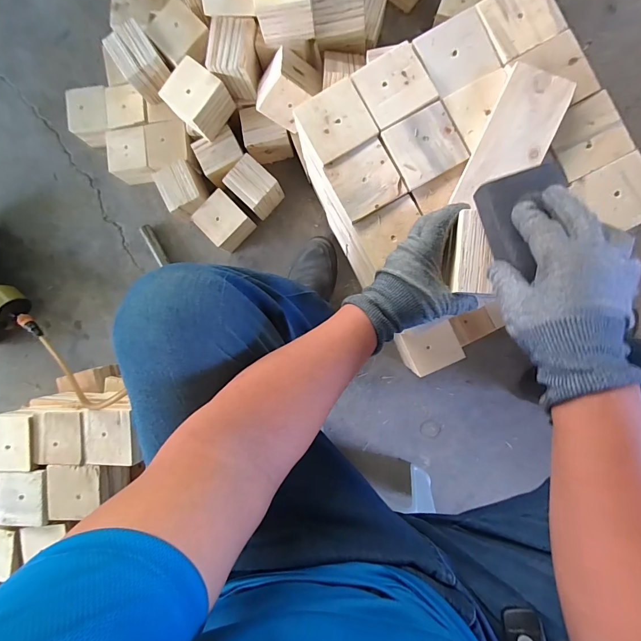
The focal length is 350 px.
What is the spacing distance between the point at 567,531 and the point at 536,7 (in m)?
0.627

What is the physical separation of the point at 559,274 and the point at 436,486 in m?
0.664

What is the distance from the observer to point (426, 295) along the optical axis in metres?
0.388

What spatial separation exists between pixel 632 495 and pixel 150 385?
15.26 inches

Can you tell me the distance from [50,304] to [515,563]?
3.559 feet

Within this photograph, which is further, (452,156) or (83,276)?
(83,276)

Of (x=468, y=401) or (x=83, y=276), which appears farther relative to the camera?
(x=83, y=276)

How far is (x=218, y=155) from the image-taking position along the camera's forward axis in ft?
2.407

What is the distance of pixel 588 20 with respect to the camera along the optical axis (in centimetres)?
73.9

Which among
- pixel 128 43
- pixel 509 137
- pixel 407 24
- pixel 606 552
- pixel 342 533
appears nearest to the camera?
pixel 606 552

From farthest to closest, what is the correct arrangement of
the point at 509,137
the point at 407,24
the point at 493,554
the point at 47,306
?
the point at 47,306
the point at 407,24
the point at 509,137
the point at 493,554

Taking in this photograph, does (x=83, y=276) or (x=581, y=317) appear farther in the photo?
(x=83, y=276)

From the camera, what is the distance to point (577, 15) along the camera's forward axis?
742 millimetres

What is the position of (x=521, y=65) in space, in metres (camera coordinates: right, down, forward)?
(0.261, -0.330, 0.458)

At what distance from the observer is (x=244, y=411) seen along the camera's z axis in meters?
0.282

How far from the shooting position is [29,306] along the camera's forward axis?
86.6cm

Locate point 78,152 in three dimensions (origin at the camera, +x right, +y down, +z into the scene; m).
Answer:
(-0.615, -0.425, 0.880)

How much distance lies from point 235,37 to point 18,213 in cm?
72.8

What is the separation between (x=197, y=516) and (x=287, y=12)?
2.432ft

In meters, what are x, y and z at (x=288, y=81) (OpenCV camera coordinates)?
(-0.058, -0.420, 0.616)

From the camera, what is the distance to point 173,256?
2.702ft

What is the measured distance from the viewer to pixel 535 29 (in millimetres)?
474

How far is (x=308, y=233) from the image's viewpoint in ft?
2.663
